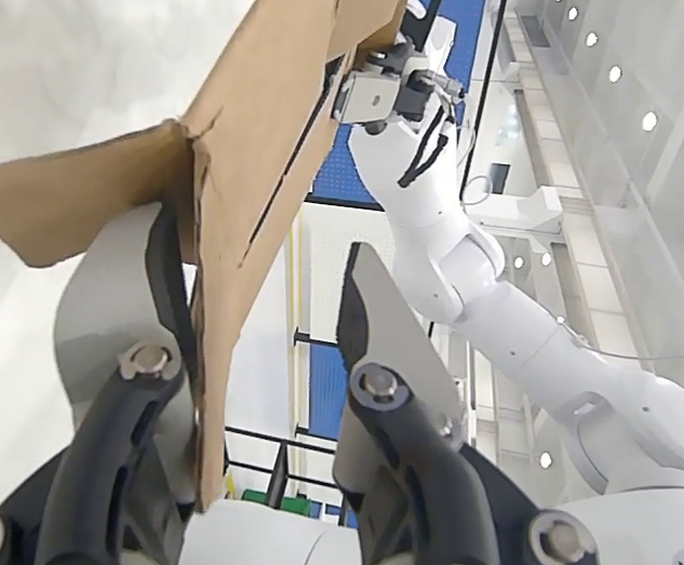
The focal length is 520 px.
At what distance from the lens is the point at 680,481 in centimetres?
54.1

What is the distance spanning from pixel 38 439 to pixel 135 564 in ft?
0.970

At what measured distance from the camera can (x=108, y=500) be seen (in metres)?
0.067

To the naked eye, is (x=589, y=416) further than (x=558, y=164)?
No

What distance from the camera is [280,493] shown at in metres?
2.436

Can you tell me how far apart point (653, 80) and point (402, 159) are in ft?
19.648

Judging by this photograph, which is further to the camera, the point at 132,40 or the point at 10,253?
the point at 132,40

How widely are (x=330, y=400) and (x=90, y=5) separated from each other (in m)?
4.164

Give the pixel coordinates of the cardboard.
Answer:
[271,111]

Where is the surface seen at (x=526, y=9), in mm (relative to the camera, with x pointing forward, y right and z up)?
(6965, 2455, 3625)

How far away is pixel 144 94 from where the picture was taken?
0.358 metres

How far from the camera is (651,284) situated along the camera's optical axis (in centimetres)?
502.1

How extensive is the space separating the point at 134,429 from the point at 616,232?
6.095 meters

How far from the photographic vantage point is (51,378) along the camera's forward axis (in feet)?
0.999

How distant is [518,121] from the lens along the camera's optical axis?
651.4cm

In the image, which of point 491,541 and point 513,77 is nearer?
point 491,541

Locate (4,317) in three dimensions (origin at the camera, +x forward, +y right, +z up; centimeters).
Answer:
(25.1, -17.7, -1.9)

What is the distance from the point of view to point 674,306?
4.734 m
